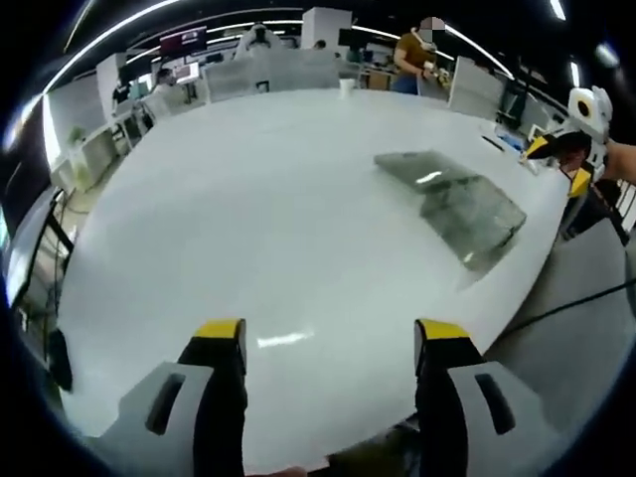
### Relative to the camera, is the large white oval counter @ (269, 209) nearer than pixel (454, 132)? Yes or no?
yes

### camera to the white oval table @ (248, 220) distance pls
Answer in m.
0.253 m

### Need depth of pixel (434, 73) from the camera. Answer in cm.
111.6 cm

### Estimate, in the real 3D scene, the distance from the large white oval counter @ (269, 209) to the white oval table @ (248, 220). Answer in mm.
31 mm

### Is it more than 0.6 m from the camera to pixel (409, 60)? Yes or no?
yes

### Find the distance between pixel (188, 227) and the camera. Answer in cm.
24.1 cm

